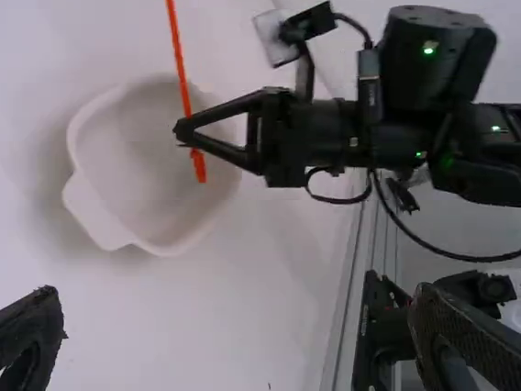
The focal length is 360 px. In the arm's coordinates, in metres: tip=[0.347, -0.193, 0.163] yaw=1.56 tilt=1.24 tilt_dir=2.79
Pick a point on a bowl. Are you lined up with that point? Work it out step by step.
Bowl: pixel (104, 216)
Going straight down, the gripper lands at: (3, 377)
Error right in the image: about 0.018 m
Error up in the image: about 0.098 m
Image right, in the arm's axes = (cos(yaw), sin(yaw)) = (cos(1.56), sin(1.56)) = (0.011, 1.000)
Image up, in the arm's axes = (-sin(yaw), cos(yaw)) = (-1.000, 0.011)
Move = error right * image right + error up * image up = 0.018 * (0.011, 1.000) + 0.098 * (-1.000, 0.011) = (-0.098, 0.019) m
Target = tip + move = (0.347, -0.193) + (-0.098, 0.019) = (0.249, -0.174) m
Length of the move = sqrt((-0.098)^2 + 0.019^2) = 0.100 m
Lined up (within 0.02 m)? 0.100 >= 0.02, so no
